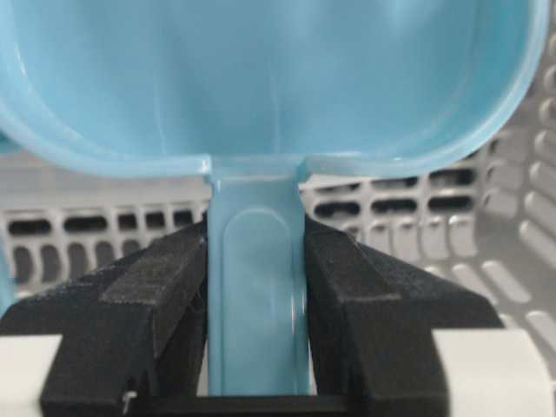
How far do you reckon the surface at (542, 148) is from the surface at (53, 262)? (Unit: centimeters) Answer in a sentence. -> The estimated distance from the surface at (53, 262) to the surface at (542, 148) is 22.7 cm.
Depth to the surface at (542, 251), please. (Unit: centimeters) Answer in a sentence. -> The camera is separated from the surface at (542, 251) by 25.2 cm.
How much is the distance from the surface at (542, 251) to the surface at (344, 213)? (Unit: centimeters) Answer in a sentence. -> distance from the surface at (542, 251) to the surface at (344, 213) is roughly 9.2 cm
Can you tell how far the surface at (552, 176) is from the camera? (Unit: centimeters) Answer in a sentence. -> From the lens, the surface at (552, 176) is about 24.2 cm away.
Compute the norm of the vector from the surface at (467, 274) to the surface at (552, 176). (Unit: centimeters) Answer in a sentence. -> The vector from the surface at (467, 274) to the surface at (552, 176) has a length of 6.0 cm.
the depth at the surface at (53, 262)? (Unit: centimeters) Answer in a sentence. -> The distance from the camera to the surface at (53, 262) is 25.3 cm.
